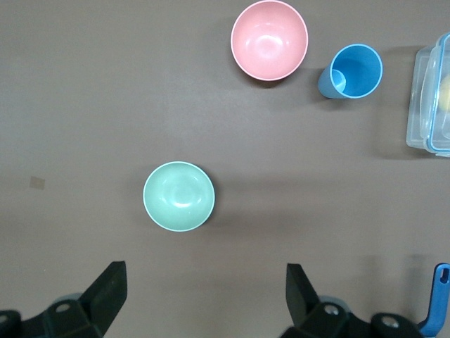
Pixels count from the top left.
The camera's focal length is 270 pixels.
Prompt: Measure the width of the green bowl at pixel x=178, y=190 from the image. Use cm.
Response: 13.5 centimetres.

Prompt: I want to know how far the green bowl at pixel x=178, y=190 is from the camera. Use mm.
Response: 562 millimetres.

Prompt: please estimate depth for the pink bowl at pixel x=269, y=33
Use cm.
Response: 50.8 centimetres.

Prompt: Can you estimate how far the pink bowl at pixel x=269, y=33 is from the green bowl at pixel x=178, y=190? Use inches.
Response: 13.9 inches.

